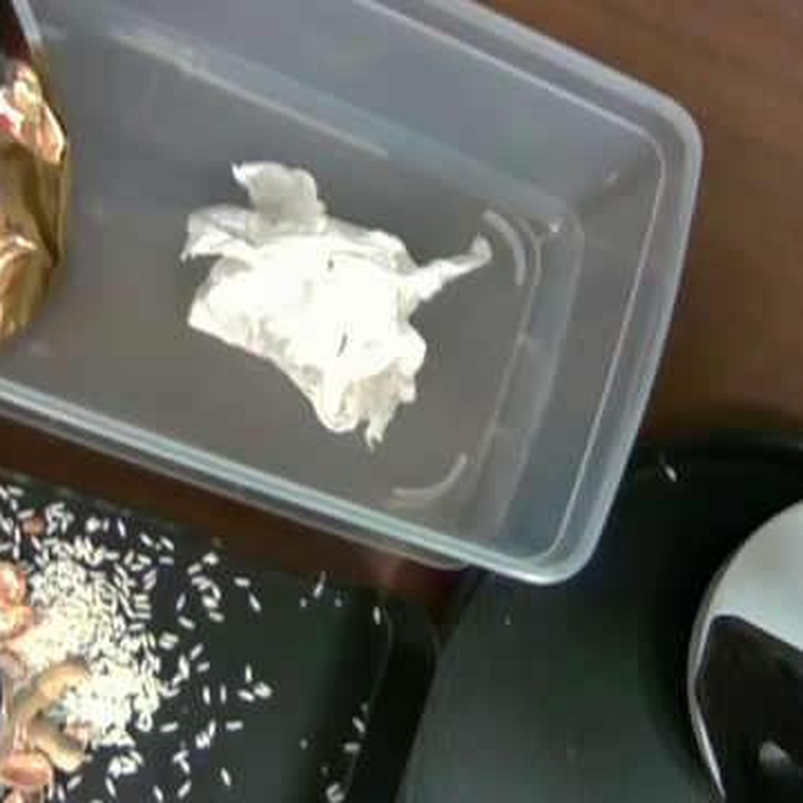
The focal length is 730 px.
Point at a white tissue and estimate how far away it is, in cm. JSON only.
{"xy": [315, 288], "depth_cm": 29.7}
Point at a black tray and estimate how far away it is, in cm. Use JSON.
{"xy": [340, 647], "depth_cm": 32.7}
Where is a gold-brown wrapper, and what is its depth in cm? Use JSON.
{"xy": [12, 268], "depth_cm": 28.9}
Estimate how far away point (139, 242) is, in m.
0.332
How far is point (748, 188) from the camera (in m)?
0.401
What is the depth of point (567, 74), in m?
0.274
